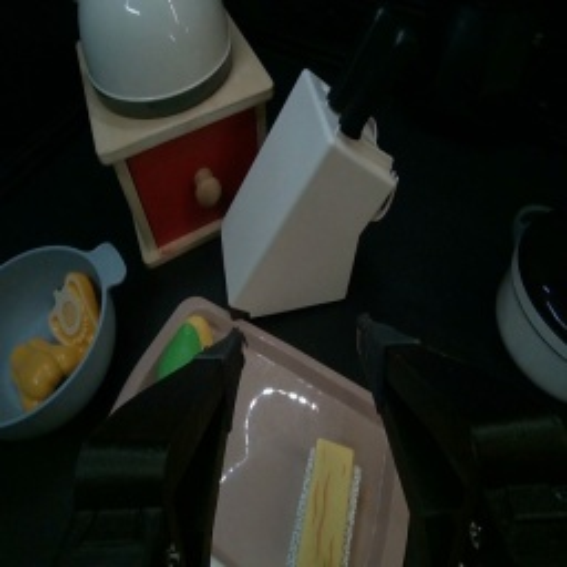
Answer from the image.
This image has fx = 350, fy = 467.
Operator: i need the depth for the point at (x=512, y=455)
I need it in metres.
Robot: 0.070
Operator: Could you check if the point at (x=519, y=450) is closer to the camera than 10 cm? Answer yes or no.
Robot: Yes.
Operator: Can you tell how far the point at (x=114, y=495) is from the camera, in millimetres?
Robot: 69
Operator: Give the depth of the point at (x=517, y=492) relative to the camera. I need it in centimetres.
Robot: 7.0
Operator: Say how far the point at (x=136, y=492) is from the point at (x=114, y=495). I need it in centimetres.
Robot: 0.5
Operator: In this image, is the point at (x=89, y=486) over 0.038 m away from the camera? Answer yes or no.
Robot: Yes.
